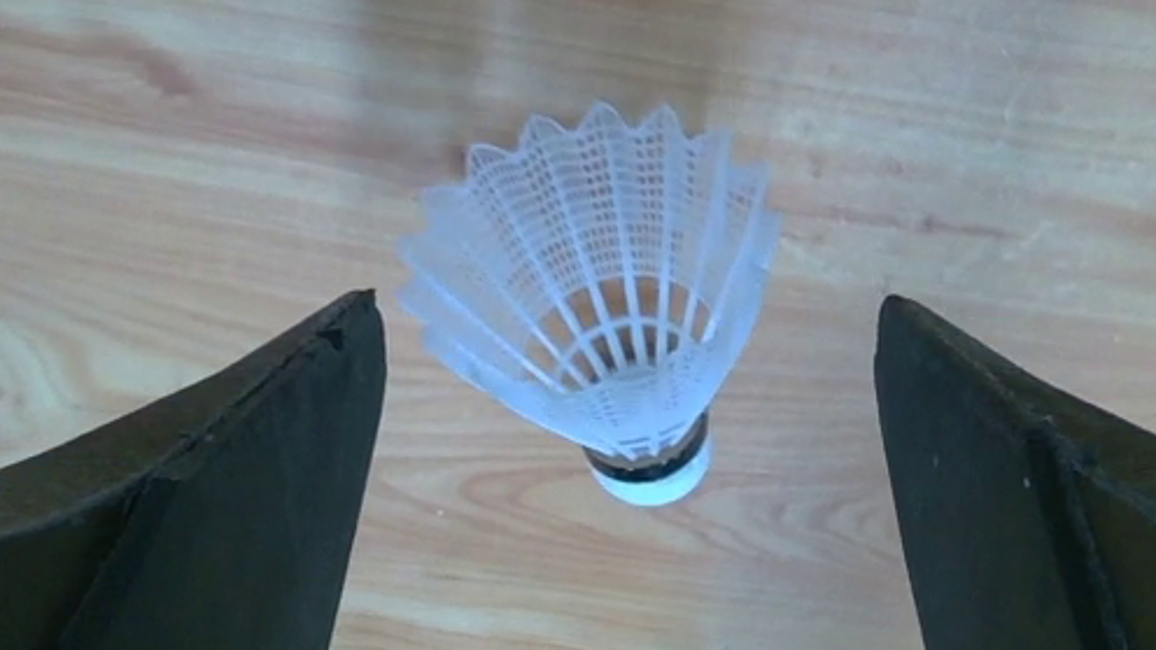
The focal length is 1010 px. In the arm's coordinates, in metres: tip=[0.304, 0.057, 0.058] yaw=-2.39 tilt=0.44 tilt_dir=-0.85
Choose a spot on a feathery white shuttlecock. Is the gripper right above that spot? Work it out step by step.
Feathery white shuttlecock: pixel (588, 255)
Going straight down, the gripper lands at: (627, 238)
Error right in the image ≈ -0.006 m
Error up in the image ≈ -0.002 m
Image right, in the arm's axes = (cos(yaw), sin(yaw)) = (cos(-2.39), sin(-2.39)) = (-0.731, -0.683)
Image up, in the arm's axes = (-sin(yaw), cos(yaw)) = (0.683, -0.731)
Move = error right · image right + error up · image up = -0.006 · (-0.731, -0.683) + (-0.002) · (0.683, -0.731) = (0.003, 0.006) m
Goal = tip + move = (0.304, 0.057) + (0.003, 0.006) = (0.307, 0.063) m
Length of the move = √(0.003² + 0.006²) = 0.007 m
Lined up (within 0.02 m)? 0.007 < 0.02, so yes
